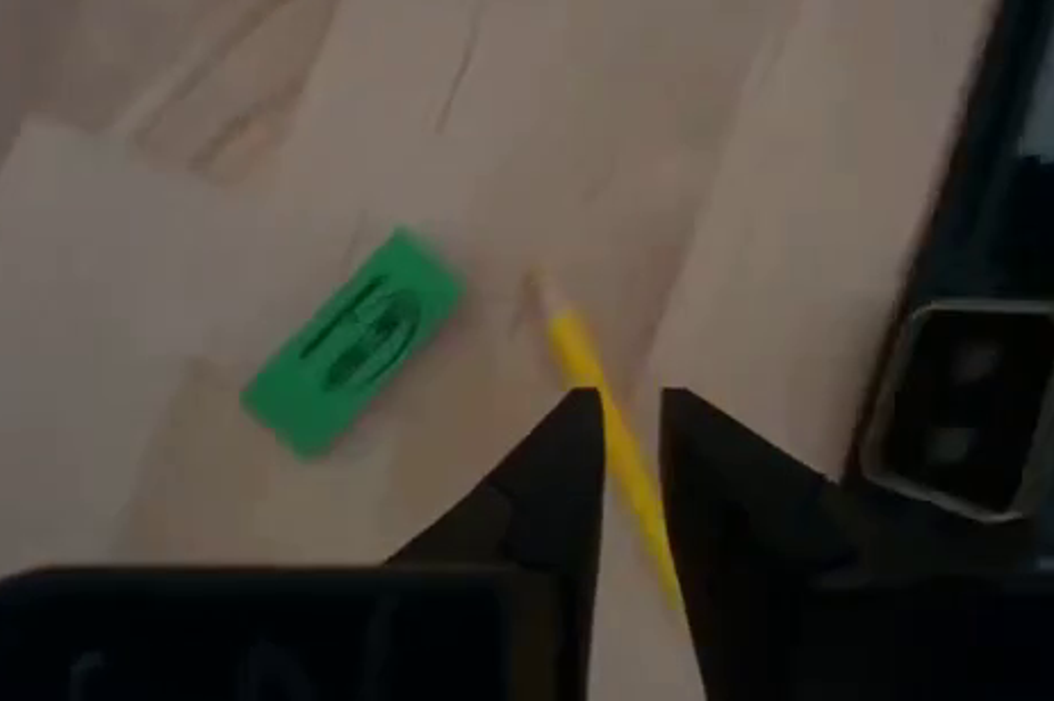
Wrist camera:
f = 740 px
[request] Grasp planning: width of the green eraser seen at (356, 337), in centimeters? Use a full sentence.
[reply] The green eraser seen at (356, 337) has a width of 2.1 cm.
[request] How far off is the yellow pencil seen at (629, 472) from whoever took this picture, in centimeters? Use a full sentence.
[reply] Relative to the camera, the yellow pencil seen at (629, 472) sits at a depth of 17.3 cm.
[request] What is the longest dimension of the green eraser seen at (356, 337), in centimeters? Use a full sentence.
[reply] At full length, the green eraser seen at (356, 337) measures close to 5.0 cm.
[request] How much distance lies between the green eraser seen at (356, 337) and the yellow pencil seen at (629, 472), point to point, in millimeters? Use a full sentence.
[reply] distance from the green eraser seen at (356, 337) to the yellow pencil seen at (629, 472) is roughly 70 mm
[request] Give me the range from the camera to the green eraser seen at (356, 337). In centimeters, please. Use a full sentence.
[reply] The estimated depth of the green eraser seen at (356, 337) from the camera is 15.5 cm.
